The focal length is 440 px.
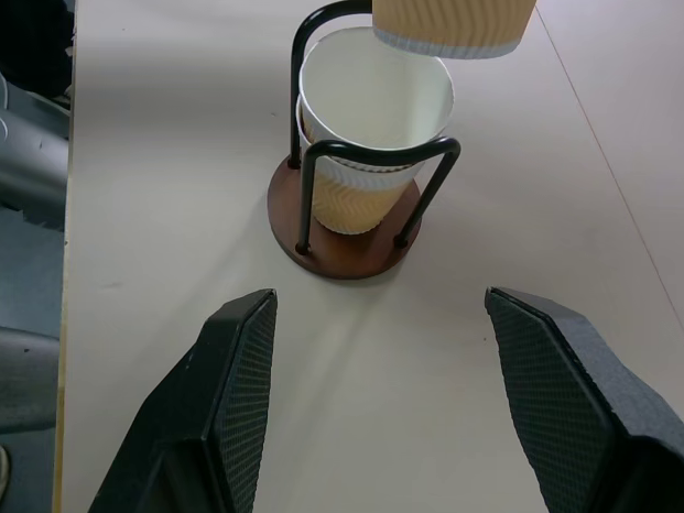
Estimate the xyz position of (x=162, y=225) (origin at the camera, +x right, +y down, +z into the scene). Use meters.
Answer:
(-0.117, -0.020, 0.282)

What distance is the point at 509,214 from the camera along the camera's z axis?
0.318 metres

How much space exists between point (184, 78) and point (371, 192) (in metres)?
0.199

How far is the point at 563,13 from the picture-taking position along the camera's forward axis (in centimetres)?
40.4

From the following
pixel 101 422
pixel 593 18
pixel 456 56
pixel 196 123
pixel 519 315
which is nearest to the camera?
pixel 519 315

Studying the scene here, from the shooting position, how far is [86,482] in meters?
0.227

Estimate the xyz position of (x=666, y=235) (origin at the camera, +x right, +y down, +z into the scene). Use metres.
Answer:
(0.249, -0.016, 0.333)

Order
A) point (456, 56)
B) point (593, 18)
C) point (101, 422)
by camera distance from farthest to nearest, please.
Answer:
point (593, 18)
point (101, 422)
point (456, 56)

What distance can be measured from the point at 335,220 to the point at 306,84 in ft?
0.267

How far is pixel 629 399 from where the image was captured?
6.3cm

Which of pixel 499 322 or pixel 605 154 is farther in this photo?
pixel 605 154

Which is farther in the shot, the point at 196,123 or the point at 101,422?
the point at 196,123

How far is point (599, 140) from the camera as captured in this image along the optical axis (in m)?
0.356

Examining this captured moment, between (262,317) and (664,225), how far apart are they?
363mm

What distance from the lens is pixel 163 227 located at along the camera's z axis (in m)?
0.282

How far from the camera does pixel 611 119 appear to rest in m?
0.366

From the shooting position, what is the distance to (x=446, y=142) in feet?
0.585

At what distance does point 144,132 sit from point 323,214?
5.88 inches

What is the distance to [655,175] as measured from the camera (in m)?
0.351

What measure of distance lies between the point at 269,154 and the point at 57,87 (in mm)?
961

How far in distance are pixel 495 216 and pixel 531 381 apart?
0.251m

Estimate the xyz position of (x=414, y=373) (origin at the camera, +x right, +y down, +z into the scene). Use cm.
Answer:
(4.5, 7.3, 27.1)

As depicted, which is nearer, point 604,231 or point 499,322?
point 499,322
